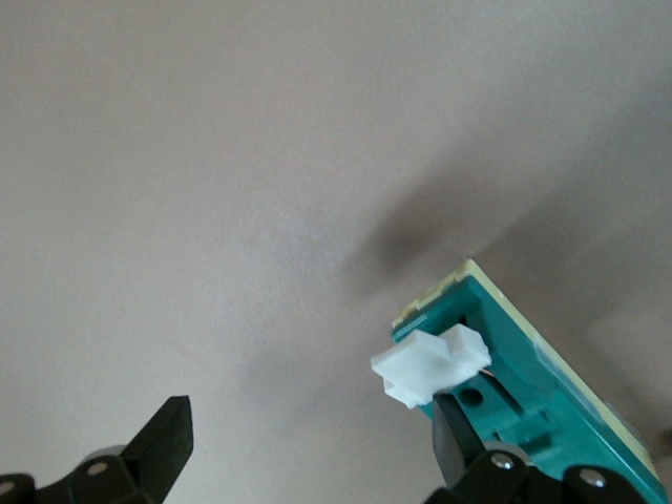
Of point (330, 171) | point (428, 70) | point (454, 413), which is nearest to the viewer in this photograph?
point (454, 413)

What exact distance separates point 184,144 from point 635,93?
0.618ft

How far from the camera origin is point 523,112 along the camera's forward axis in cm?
15.0

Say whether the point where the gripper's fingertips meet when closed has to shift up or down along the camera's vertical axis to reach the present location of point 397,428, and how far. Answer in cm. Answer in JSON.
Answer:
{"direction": "down", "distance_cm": 3.4}

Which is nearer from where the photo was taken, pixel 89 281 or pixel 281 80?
pixel 281 80

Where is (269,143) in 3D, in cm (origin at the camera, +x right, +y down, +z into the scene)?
(-3.2, -5.0, 18.5)

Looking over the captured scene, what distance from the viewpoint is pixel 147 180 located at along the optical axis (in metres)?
0.214

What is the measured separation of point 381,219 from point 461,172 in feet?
0.129

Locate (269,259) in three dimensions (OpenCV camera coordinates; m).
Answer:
(-0.035, 0.003, 0.206)

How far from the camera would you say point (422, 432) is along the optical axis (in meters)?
0.212

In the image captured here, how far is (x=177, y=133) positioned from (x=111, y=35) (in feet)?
0.180

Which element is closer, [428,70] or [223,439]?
[428,70]

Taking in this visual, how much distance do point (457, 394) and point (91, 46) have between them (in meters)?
0.230

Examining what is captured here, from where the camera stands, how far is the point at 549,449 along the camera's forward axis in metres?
0.154

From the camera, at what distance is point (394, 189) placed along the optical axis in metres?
0.175

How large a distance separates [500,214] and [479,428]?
83 millimetres

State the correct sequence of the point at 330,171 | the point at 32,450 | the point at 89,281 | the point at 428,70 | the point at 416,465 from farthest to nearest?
1. the point at 32,450
2. the point at 89,281
3. the point at 416,465
4. the point at 330,171
5. the point at 428,70

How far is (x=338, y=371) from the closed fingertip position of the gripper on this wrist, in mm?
54

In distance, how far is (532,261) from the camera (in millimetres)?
166

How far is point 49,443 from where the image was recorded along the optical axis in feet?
1.093

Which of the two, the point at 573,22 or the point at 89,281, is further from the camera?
the point at 89,281

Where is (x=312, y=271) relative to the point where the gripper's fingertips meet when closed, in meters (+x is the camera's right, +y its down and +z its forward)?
(-0.002, -0.051, 0.037)

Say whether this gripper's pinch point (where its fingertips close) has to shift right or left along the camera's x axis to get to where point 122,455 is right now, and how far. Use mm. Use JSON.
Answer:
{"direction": "left", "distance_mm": 51}

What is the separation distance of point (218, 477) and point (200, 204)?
19.5cm

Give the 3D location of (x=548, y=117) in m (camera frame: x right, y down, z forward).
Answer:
(0.077, -0.050, 0.148)

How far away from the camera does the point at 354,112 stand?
6.66 inches

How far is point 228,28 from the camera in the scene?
0.572ft
